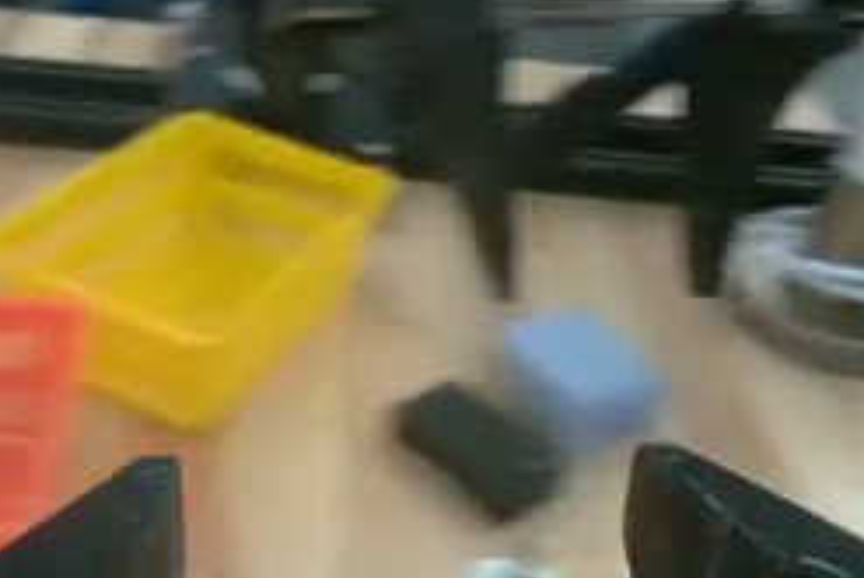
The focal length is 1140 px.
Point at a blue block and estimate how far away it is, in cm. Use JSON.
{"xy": [582, 376], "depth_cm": 44.3}
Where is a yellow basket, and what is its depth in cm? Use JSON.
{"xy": [204, 232], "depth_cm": 54.7}
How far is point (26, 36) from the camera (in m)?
0.737
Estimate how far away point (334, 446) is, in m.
0.439
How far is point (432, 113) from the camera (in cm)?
30.9
